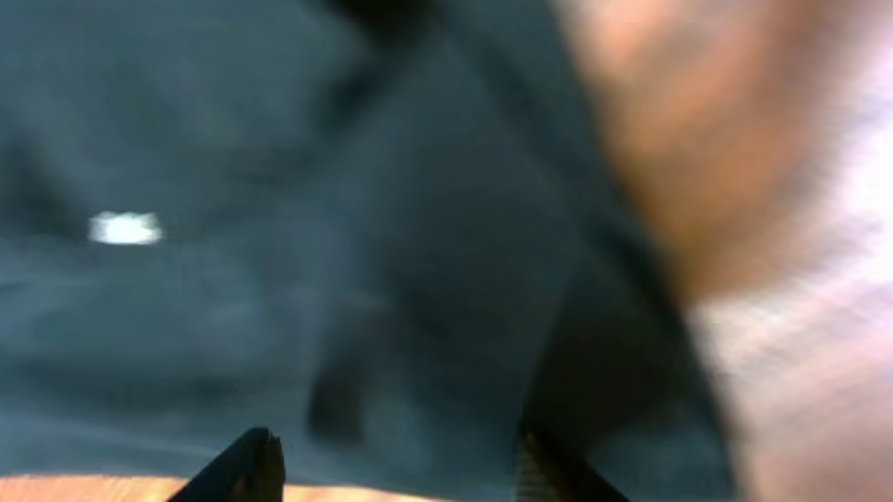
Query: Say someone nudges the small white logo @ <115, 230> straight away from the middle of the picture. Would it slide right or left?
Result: Left.
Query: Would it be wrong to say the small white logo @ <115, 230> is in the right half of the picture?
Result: Yes.
